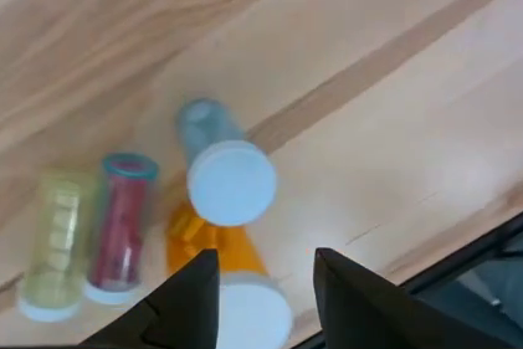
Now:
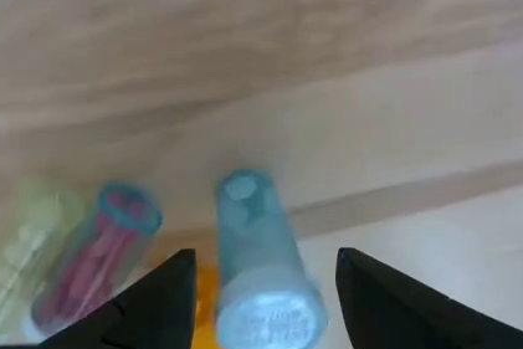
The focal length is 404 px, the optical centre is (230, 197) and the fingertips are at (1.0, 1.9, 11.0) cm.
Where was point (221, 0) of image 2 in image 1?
out of view
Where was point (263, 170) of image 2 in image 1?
[214, 97]
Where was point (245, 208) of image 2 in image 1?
[204, 130]
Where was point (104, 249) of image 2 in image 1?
[124, 207]
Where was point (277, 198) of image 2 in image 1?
[233, 118]
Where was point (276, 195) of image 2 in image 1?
[229, 116]
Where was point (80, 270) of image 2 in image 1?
[111, 232]
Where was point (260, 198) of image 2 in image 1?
[215, 118]
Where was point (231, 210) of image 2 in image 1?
[193, 132]
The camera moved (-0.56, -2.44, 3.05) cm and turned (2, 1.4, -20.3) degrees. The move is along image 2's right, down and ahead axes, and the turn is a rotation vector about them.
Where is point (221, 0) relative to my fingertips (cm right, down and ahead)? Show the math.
Match in image 1: out of view, so can't triangulate
Estimated depth: about 11.3 cm
Right of the camera = (x - centre x) * depth / focal length = (221 - 230) * 11.3 / 404 = -0.3 cm
Down from the camera = (y - centre y) * depth / focal length = (0 - 197) * 11.3 / 404 = -5.5 cm
From the fingertips = (right, down, depth) - fingertips = (-0.3, -5.5, 11.3) - (1.0, 1.9, 11.0) = (-1.3, -7.4, 0.3) cm
Between the fingers? no
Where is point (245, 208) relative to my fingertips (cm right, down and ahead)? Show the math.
Match in image 1: (204, 130)
Lens distortion: small
With the camera's turn undone = (204, 130) rotated by (-2, -1.4, 20.3) degrees = (217, 138)
Disparity in y = 138 - 208 = -70 px
Pixels from centre = 138 - 197 = -59 px
Depth = (focal length * move down - pixels from centre * move ahead) / disparity = (404 * (-2.44) - (-59) * 3.05) / (-70) = (-985.76 - (-179.95)) / (-70) = -805.81 / (-70) = 11.5 cm
Right of the camera = (x - centre x) * depth / focal length = (245 - 230) * 11.5 / 404 = 0.4 cm
Down from the camera = (y - centre y) * depth / focal length = (208 - 197) * 11.5 / 404 = 0.3 cm
From the fingertips = (right, down, depth) - fingertips = (0.4, 0.3, 11.5) - (1.0, 1.9, 11.0) = (-0.6, -1.6, 0.5) cm
Between the fingers? maybe
